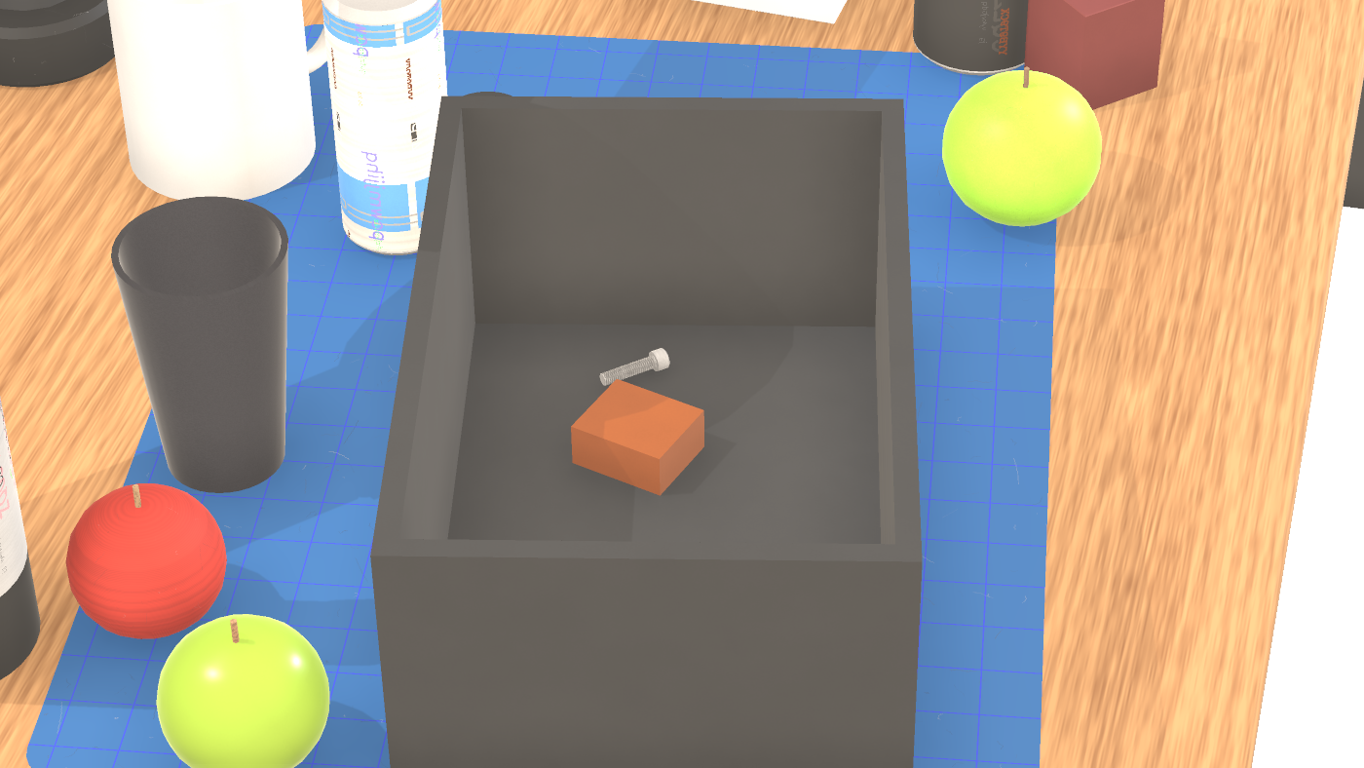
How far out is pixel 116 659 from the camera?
133.8cm

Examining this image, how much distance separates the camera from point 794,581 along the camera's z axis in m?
1.206

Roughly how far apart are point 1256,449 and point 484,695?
1.255 feet

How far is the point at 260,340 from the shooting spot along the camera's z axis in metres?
1.370

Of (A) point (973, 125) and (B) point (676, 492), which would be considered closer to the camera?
(B) point (676, 492)

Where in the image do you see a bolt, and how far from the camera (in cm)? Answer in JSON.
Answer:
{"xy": [637, 366], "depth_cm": 146.7}

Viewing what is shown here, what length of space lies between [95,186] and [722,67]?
0.318 meters

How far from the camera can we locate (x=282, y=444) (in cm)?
142.6

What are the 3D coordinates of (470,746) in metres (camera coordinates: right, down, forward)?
(-0.081, 0.138, 1.263)

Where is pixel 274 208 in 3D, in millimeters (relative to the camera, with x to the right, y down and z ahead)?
(-194, -84, 1581)

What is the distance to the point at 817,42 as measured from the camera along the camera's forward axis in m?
1.689

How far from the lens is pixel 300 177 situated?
5.251ft

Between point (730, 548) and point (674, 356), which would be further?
point (674, 356)

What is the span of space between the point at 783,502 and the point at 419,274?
7.42 inches

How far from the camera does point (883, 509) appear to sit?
4.450ft

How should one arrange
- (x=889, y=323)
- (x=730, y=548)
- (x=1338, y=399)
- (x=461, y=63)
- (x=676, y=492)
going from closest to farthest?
(x=730, y=548), (x=889, y=323), (x=676, y=492), (x=461, y=63), (x=1338, y=399)

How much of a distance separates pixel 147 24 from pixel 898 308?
416mm

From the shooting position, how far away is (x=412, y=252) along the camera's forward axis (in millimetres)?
1549
